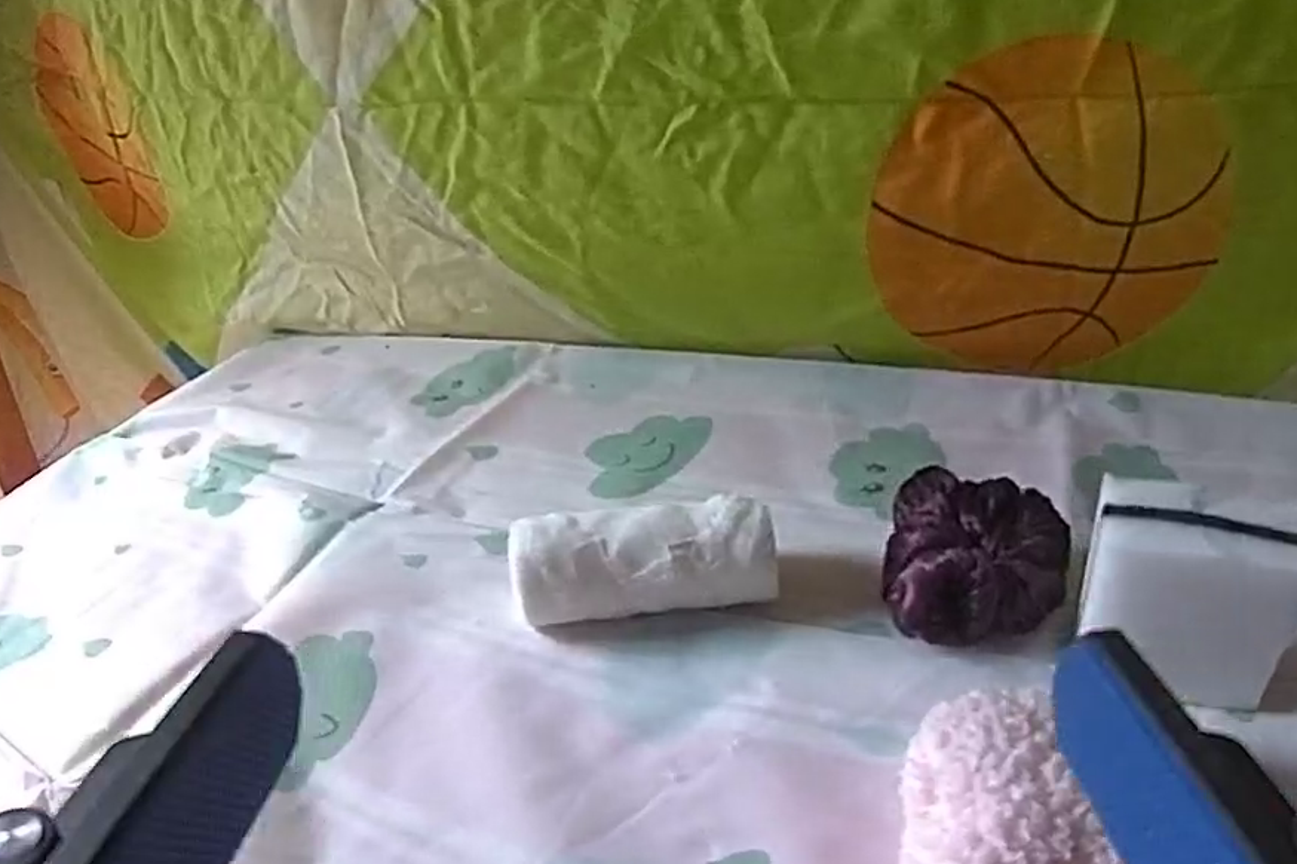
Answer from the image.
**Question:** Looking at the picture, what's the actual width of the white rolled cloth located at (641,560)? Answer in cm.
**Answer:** 3.3 cm.

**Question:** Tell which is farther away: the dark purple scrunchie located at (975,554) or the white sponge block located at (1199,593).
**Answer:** The dark purple scrunchie.

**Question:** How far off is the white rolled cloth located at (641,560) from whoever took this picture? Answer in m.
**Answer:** 0.259 m.

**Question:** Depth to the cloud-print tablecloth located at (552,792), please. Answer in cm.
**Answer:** 21.0 cm.

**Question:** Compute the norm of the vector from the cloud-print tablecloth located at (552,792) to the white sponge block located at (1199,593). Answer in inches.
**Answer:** 6.6 in.

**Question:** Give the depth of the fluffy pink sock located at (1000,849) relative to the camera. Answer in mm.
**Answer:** 146 mm.

